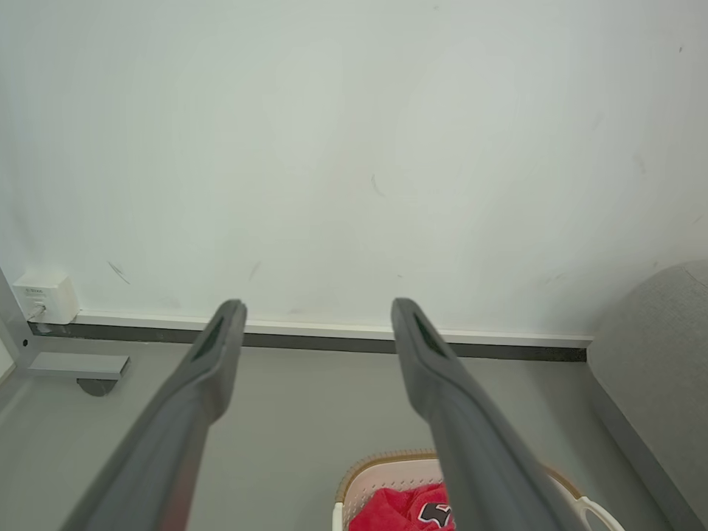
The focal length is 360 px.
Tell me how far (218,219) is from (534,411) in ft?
2.286

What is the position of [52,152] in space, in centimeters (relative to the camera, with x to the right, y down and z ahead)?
(-48.9, -18.7, 52.7)

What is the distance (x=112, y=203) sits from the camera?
0.581 meters

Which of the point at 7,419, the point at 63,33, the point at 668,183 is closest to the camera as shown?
the point at 63,33

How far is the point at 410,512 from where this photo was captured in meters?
0.420

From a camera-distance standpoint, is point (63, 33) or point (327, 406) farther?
point (327, 406)

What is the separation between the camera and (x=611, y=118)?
59.0 centimetres

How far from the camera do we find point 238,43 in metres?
0.490

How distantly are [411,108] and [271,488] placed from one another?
61.2 centimetres

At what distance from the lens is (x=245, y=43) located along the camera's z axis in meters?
0.491

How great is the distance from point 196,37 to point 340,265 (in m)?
0.423

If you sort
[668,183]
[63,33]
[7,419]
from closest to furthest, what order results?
[63,33], [7,419], [668,183]

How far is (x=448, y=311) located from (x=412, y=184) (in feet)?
0.947

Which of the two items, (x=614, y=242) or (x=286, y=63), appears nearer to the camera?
(x=286, y=63)

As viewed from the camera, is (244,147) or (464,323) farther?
(464,323)

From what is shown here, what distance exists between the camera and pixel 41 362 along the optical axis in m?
0.554

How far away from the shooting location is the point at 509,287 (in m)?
0.740

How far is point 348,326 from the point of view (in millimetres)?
758

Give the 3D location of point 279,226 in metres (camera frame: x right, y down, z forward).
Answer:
(-0.133, -0.070, 0.631)

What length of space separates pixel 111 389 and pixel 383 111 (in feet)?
2.244

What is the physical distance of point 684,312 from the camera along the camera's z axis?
0.537m

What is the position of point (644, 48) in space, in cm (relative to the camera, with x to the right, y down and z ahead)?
(40.7, -30.6, 54.5)

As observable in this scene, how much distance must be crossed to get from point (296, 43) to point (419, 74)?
17.8cm
